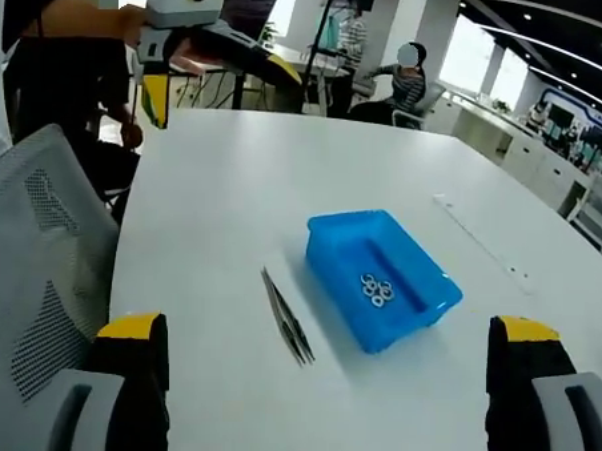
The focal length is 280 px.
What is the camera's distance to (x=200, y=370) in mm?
213

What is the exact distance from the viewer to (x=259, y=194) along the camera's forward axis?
0.44 meters

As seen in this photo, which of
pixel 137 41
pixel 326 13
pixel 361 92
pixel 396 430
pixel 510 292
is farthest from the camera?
pixel 361 92

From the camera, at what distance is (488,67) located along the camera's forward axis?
427.5 centimetres

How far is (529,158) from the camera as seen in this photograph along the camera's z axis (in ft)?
6.18

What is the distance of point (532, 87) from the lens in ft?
14.13

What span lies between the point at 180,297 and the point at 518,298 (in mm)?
479

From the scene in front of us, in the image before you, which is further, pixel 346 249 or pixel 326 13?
pixel 326 13

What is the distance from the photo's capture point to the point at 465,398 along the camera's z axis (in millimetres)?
216

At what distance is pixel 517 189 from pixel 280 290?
915 millimetres

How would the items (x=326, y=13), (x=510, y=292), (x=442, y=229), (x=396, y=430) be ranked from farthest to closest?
(x=326, y=13)
(x=442, y=229)
(x=510, y=292)
(x=396, y=430)

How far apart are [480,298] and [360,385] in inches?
9.15

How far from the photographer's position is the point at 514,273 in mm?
394

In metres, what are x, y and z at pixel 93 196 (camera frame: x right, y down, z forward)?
(-0.256, -0.026, 0.276)

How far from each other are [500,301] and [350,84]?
251.1 cm

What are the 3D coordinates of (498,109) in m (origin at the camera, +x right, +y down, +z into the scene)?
(3.739, -2.130, 4.030)

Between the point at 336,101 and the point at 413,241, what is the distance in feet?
8.06

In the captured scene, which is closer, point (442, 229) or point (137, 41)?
point (137, 41)

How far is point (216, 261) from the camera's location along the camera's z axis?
0.32m

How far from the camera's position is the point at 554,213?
2.248 feet

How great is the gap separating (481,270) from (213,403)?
1.383 feet

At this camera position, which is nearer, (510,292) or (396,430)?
(396,430)

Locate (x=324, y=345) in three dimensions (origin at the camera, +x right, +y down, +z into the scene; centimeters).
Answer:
(2.0, 11.9, 26.1)
